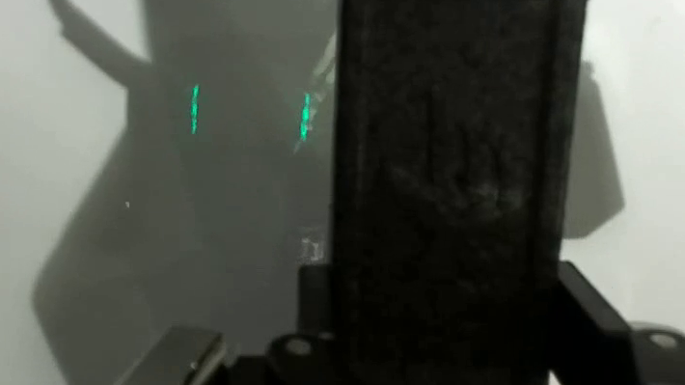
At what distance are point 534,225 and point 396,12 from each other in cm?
5.4

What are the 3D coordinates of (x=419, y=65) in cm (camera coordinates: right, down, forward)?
(1.6, -2.6, 15.0)

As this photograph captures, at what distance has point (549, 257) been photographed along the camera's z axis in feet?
0.511

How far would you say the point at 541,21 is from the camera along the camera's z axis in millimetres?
149

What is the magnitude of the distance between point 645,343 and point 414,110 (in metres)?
0.064

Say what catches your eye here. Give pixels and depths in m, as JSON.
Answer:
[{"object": "eraser", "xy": [453, 177], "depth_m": 0.153}]

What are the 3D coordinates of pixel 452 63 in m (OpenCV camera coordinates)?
(0.023, -0.027, 0.150)

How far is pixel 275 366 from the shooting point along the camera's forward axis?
116 millimetres

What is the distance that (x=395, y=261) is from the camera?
0.513ft

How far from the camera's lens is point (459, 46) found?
14.9 cm

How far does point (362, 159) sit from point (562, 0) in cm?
5.2

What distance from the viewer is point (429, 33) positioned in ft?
0.488

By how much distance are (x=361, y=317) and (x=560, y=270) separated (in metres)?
0.045

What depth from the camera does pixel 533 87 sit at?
15.1cm

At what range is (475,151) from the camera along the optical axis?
153 mm
